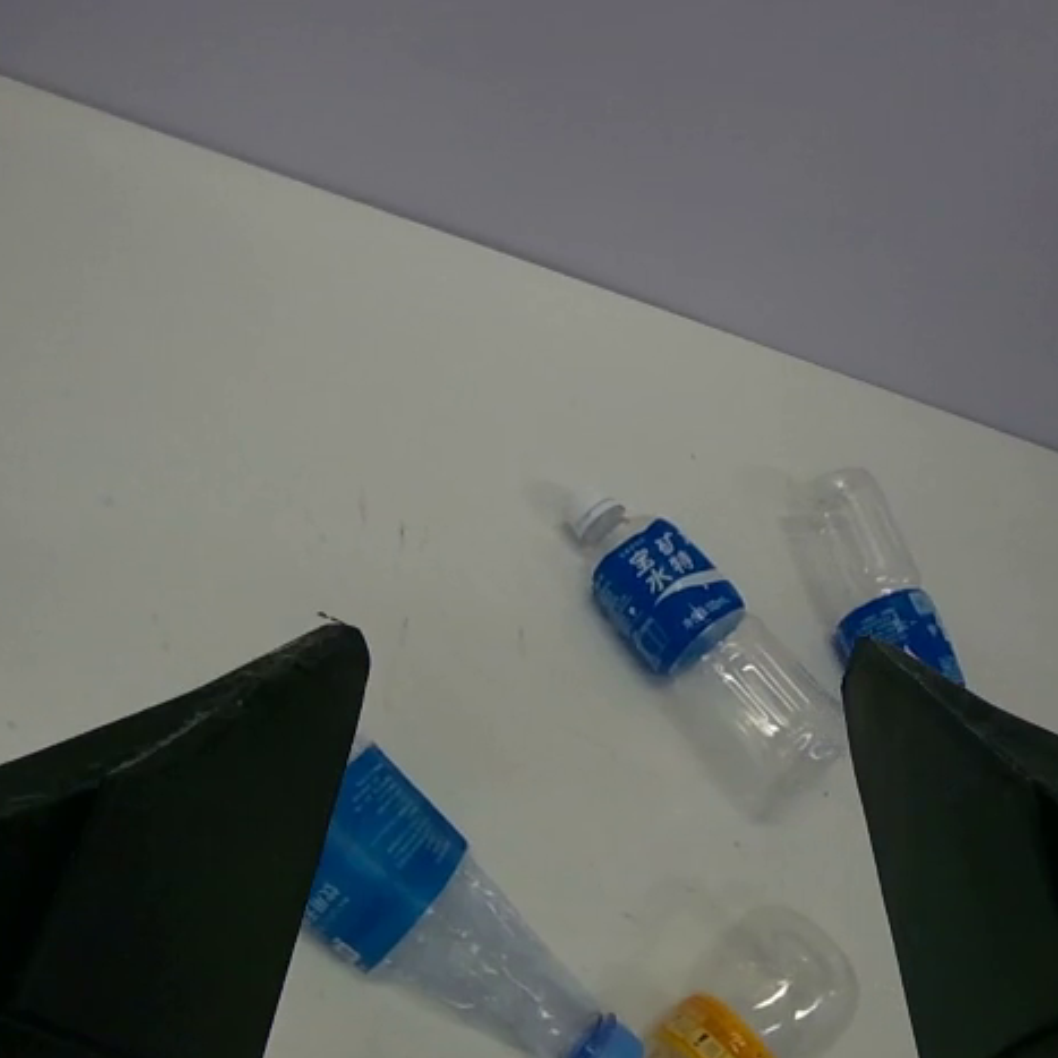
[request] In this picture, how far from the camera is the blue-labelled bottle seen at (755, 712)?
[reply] 52.9 cm from the camera.
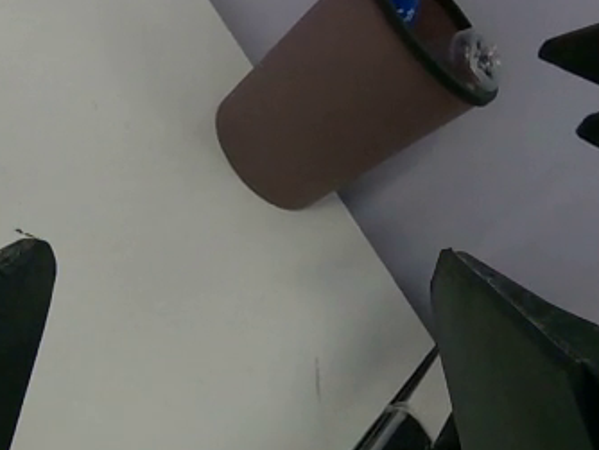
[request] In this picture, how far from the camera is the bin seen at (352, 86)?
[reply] 65.2 cm from the camera.
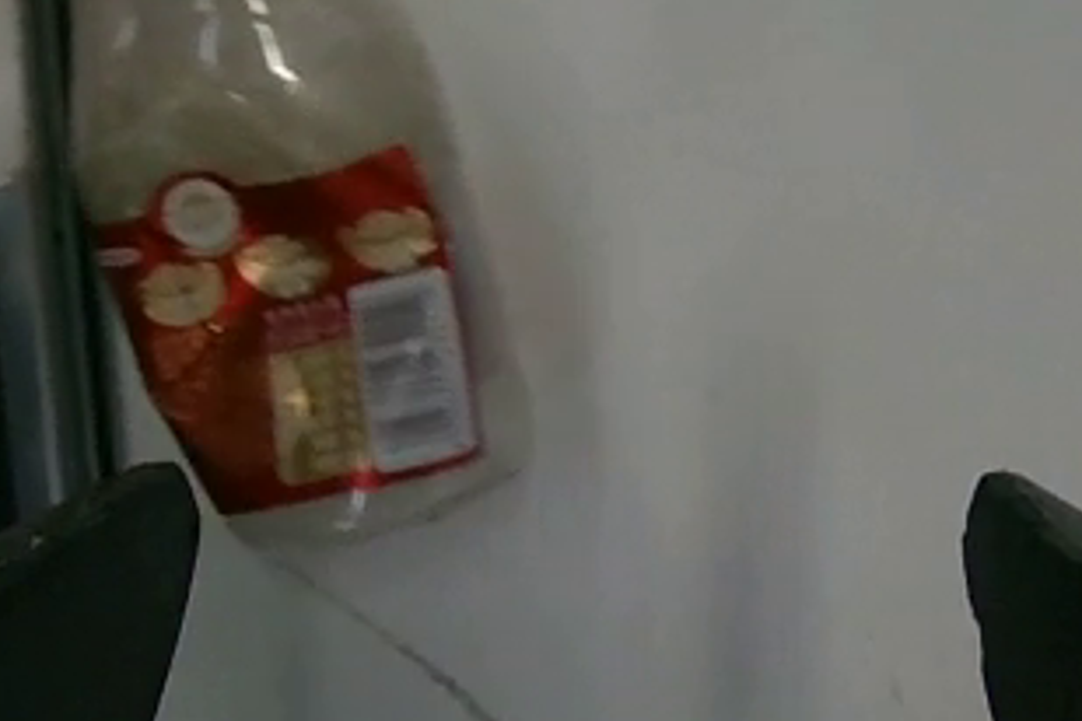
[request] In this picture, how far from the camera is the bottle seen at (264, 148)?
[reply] 22.4 cm from the camera.
